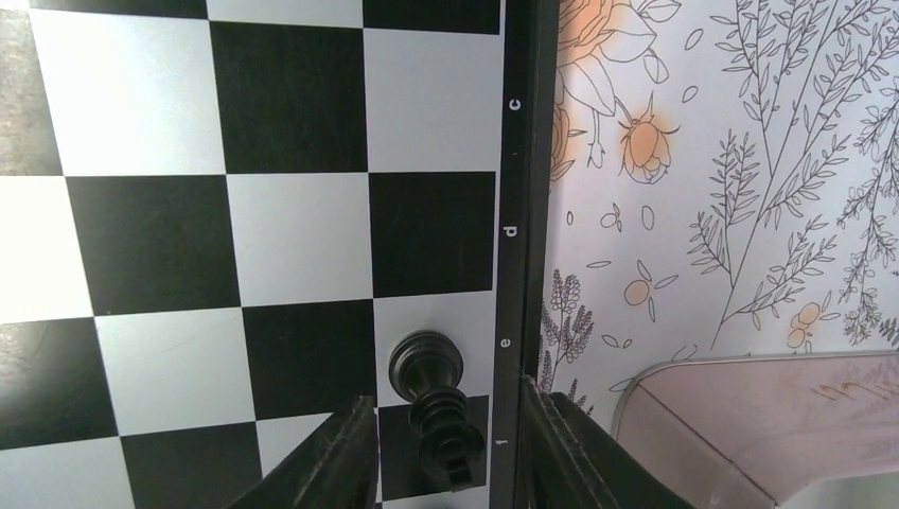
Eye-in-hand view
the board near 265,223 sideways correction:
left: 46 mm
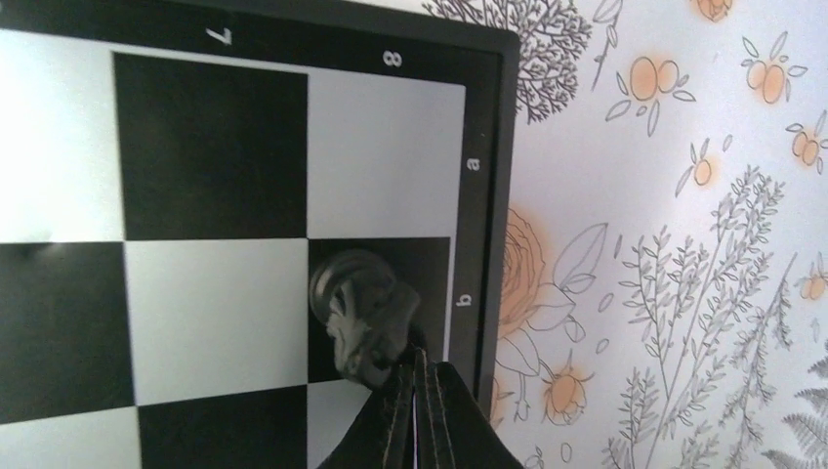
the board near 210,146 sideways correction:
left: 39 mm
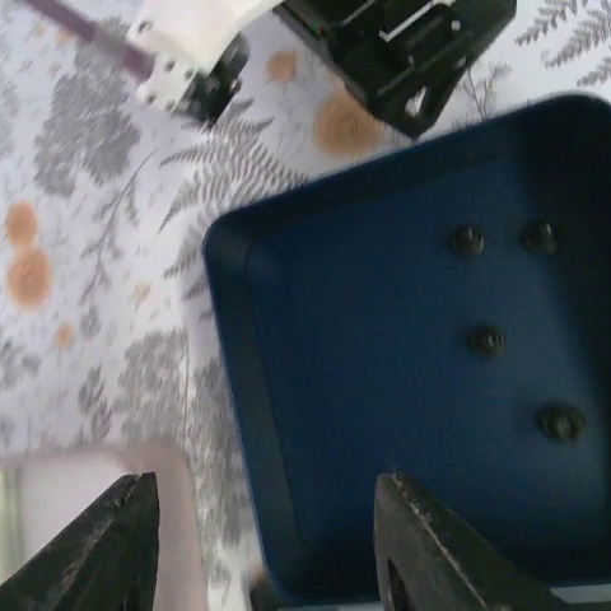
the navy box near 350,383 sideways correction:
right: 47 mm
